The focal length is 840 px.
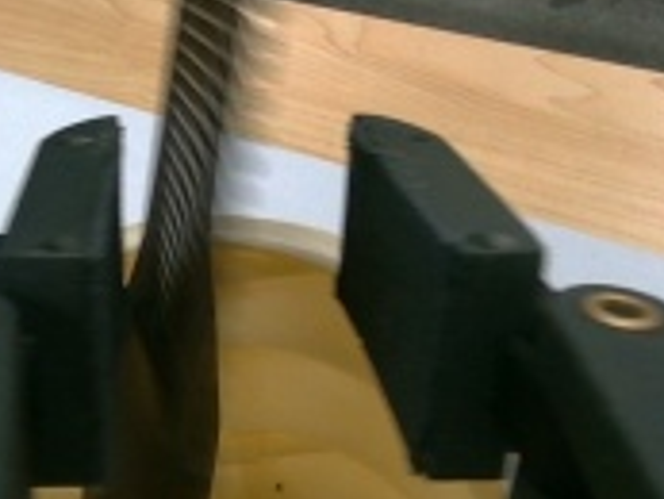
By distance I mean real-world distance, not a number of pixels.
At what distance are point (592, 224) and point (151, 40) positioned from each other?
0.617 ft

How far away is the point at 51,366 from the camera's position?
0.251 ft

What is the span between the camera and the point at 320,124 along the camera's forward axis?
1.015 feet

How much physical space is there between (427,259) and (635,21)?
1.41 meters

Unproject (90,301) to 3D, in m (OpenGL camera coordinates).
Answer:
(-0.022, -0.005, -0.075)

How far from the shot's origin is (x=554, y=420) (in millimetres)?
77

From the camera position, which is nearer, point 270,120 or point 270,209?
point 270,209

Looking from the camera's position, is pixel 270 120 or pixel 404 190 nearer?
pixel 404 190

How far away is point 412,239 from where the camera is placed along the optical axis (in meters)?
0.09

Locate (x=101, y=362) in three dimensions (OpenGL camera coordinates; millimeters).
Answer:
(-22, -11, -77)

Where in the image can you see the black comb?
[189,190]

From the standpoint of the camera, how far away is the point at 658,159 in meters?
0.30

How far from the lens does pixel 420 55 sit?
334 mm

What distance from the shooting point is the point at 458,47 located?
337mm

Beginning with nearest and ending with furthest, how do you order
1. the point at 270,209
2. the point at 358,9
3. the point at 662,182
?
the point at 270,209 → the point at 662,182 → the point at 358,9

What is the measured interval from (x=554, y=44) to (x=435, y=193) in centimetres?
134.2

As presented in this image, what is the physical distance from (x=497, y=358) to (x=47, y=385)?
1.71 inches

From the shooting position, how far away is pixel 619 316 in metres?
0.08
